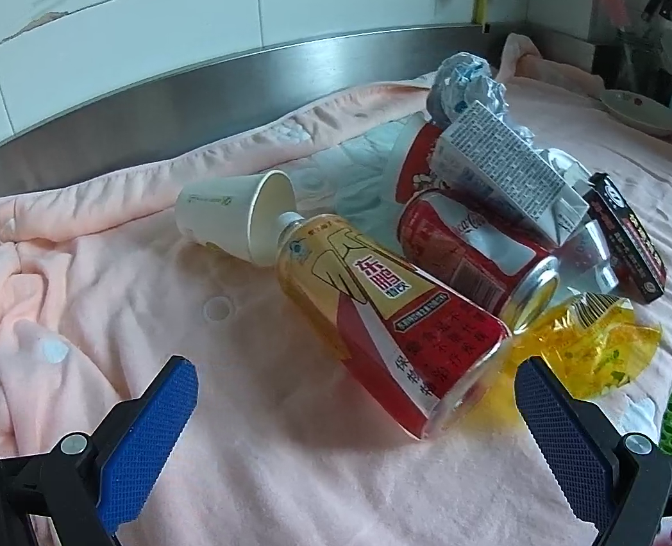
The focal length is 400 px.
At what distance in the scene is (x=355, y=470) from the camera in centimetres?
19.0

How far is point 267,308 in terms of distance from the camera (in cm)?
27.8

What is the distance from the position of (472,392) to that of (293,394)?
0.342ft

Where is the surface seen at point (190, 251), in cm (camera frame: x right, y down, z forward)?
(-12.5, -1.7, 32.5)

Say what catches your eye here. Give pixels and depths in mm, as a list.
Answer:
- yellow wrapper (591, 341): 192 mm
- red cola can (476, 252): 232 mm
- white paper cup (238, 213): 272 mm
- grey carton (508, 162): 229 mm
- drink bottle (392, 322): 185 mm
- black box (630, 239): 249 mm

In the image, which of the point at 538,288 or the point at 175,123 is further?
the point at 175,123

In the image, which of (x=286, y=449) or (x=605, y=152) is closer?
(x=286, y=449)

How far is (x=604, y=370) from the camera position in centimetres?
19.4

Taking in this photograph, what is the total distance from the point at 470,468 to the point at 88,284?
0.315 metres

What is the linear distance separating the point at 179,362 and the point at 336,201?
284 millimetres

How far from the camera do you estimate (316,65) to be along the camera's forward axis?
47.3 cm

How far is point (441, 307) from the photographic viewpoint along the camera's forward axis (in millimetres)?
189

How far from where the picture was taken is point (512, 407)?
20.9 centimetres

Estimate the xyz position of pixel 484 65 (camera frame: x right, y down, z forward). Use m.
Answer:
(0.128, -0.180, 0.292)

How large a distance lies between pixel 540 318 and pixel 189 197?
26.8cm

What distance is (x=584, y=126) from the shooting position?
503 mm

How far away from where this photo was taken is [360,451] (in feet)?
0.653

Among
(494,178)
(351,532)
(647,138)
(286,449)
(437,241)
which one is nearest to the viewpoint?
(351,532)
